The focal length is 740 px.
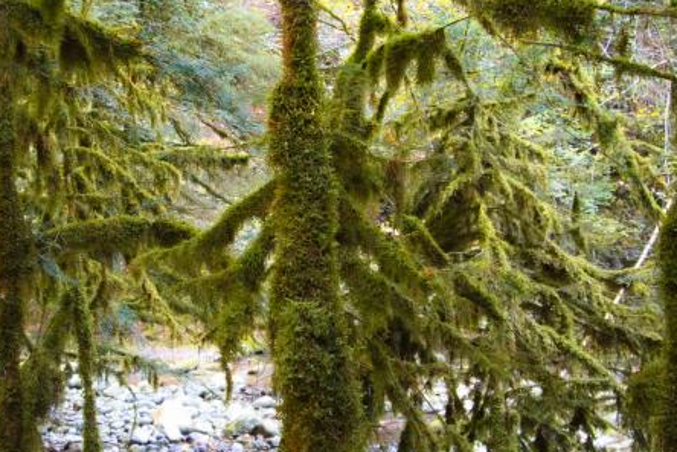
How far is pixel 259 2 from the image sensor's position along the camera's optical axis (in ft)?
59.0

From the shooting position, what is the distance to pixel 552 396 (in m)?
7.09

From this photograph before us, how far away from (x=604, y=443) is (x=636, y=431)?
9.49 metres

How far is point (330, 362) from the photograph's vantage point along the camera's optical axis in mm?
3865

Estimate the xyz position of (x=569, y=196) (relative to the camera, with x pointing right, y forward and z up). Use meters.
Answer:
(3.40, 11.68, 0.42)

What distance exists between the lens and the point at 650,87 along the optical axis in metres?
13.5

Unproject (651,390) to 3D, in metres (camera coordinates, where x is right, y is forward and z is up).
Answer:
(1.74, 4.36, -0.93)

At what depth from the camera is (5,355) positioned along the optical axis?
5.48 m

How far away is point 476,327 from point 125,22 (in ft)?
22.6

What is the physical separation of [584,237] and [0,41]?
21.4 feet

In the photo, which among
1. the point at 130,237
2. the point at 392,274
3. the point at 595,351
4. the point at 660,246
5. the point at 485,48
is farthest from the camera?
the point at 485,48

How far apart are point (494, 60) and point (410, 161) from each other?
10.3 ft

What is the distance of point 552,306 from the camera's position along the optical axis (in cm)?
775

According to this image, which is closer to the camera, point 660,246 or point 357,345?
point 660,246

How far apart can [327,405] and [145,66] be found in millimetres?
5424

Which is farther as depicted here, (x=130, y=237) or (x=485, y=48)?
(x=485, y=48)

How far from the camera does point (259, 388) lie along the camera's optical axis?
19.7 metres

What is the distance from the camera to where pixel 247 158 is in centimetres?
1006

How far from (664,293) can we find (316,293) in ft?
5.99

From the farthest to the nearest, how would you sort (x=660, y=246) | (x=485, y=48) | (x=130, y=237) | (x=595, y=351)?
(x=485, y=48) → (x=595, y=351) → (x=130, y=237) → (x=660, y=246)

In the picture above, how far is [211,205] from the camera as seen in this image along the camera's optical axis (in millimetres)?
11546

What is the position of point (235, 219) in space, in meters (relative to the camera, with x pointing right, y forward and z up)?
(-0.68, 4.89, 0.04)

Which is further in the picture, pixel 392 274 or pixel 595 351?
pixel 595 351
